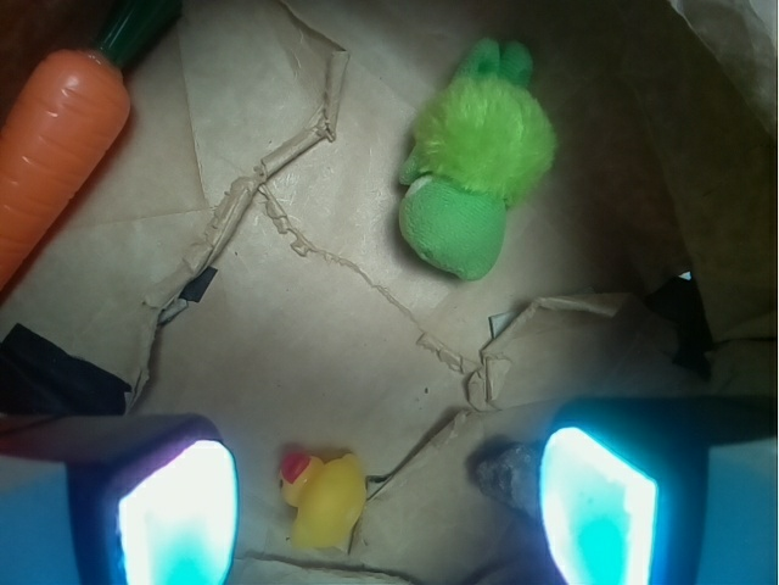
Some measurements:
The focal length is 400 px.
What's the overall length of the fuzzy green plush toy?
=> 7.1 cm
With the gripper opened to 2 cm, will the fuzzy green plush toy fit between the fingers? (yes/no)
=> no
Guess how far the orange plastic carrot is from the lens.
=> 10.7 cm
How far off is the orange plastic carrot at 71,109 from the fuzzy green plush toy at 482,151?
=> 12.0 cm
